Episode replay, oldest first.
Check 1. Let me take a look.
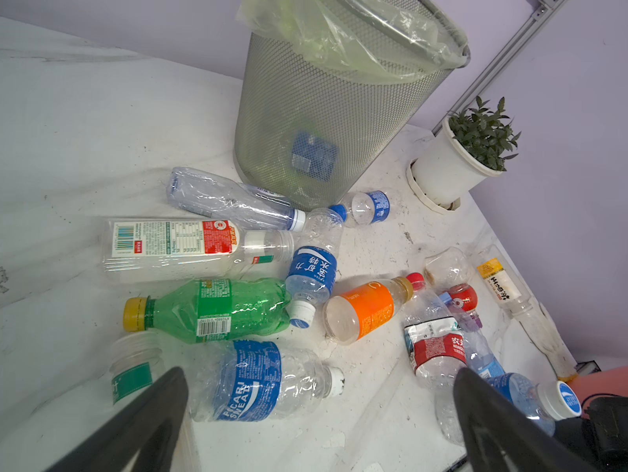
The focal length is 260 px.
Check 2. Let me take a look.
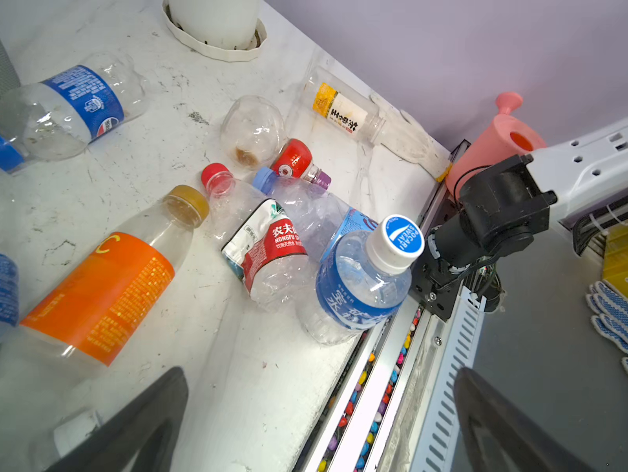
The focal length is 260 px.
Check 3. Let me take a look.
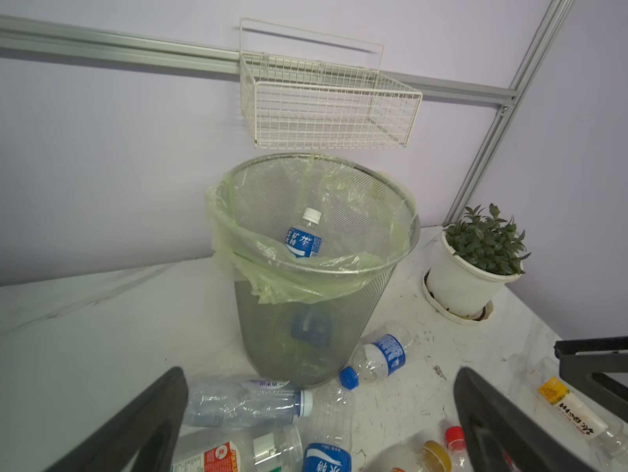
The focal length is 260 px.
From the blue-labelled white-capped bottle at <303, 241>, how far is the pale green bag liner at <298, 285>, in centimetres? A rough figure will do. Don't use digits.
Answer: fourteen centimetres
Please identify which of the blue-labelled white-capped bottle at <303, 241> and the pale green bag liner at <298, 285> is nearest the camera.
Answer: the pale green bag liner
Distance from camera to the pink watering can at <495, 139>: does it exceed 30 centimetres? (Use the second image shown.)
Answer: yes
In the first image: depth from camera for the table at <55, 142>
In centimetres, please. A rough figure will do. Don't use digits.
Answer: thirty-five centimetres
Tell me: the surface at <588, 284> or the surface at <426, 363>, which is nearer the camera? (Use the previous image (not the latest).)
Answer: the surface at <426, 363>
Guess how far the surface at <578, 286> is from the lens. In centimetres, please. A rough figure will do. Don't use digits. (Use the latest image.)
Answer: sixty-one centimetres
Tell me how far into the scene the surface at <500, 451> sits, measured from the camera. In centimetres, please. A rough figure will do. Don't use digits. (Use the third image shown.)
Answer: eight centimetres
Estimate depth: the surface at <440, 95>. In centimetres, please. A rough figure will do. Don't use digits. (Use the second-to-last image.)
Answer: fifty-six centimetres
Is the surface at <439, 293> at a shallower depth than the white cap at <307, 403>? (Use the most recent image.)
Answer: no
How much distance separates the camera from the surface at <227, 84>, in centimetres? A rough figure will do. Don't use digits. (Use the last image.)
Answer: forty-six centimetres
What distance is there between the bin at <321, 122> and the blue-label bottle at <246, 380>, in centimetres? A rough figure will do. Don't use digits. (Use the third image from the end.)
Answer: twenty-six centimetres
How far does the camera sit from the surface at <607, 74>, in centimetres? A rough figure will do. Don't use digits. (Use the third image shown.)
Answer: fifty-two centimetres
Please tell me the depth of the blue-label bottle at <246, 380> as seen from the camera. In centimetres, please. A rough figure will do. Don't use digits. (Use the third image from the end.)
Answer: twenty-five centimetres
